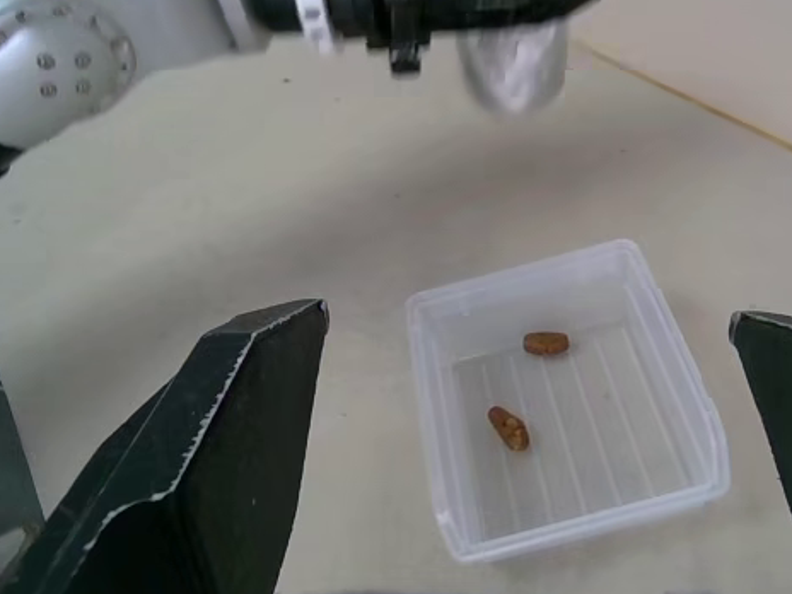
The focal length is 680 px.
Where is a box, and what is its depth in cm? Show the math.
Pixel: (625, 453)
Edge pixels: (424, 437), (694, 365)
Size in pixels = √((694 − 424)² + (437 − 365)²) = 279 px
Real size ≈ 10.5 cm
Distance from the camera = focal length × real size / size in pixels = 680 × 10.5 / 279 = 25.6 cm
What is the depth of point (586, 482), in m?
0.263
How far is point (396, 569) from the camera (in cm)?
25.3
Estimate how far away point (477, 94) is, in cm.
31.3
